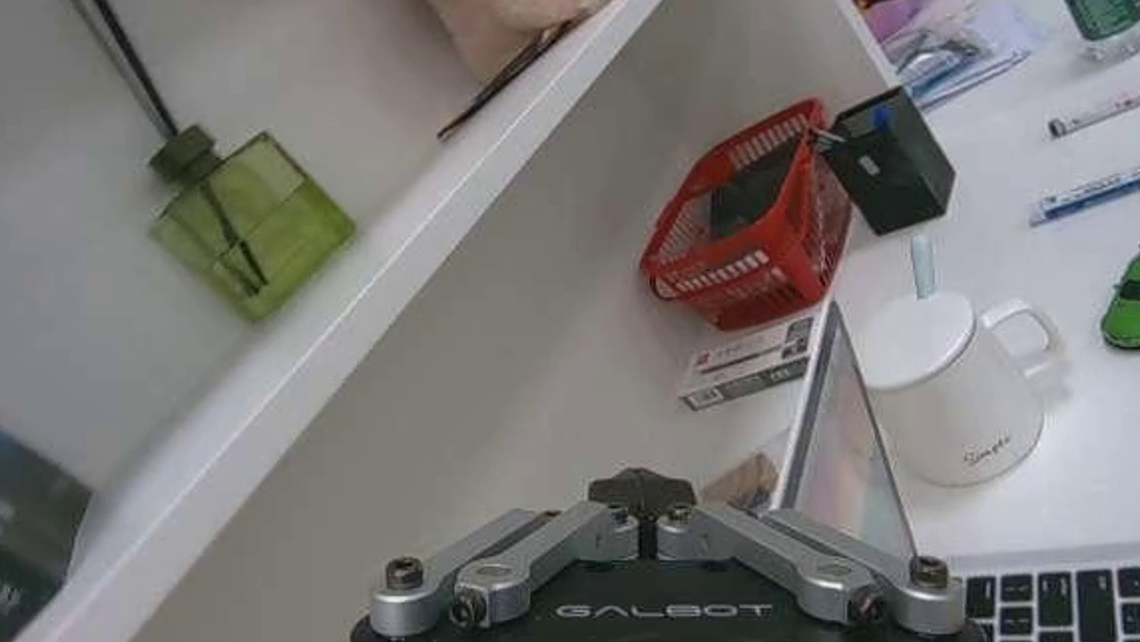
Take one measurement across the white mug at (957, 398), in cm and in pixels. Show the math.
Actual span ≈ 11.4 cm
Opposite edges: (949, 485), (967, 299)
Apparent span = sqrt((967 - 949)^2 + (485 - 299)^2) = 187 px
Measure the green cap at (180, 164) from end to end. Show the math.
Actual span ≈ 3.9 cm
Opposite edges: (164, 180), (210, 135)
Apparent span = sqrt((210 - 164)^2 + (180 - 135)^2) = 64 px
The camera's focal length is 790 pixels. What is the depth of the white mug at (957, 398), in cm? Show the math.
Depth = focal length * actual span / apparent span = 790 * 11.4 / 187 = 48.2 cm
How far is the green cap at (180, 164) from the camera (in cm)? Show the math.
Depth = focal length * actual span / apparent span = 790 * 3.9 / 64 = 48.1 cm
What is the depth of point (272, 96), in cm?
57.9
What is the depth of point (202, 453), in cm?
28.6
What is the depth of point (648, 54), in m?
0.878
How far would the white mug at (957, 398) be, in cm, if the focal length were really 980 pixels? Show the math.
Depth = focal length * actual span / apparent span = 980 * 11.4 / 187 = 59.7 cm
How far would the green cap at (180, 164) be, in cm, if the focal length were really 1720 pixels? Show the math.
Depth = focal length * actual span / apparent span = 1720 * 3.9 / 64 = 104.8 cm
